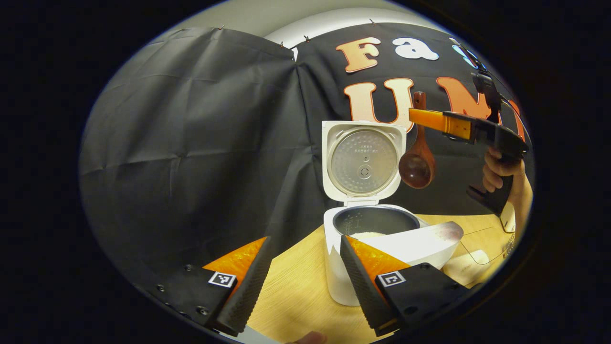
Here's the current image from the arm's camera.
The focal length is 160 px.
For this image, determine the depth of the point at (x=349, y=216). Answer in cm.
Approximately 40.3 cm
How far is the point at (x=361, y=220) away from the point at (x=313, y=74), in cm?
Approximately 97.7 cm
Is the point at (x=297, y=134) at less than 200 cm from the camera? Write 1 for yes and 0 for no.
1
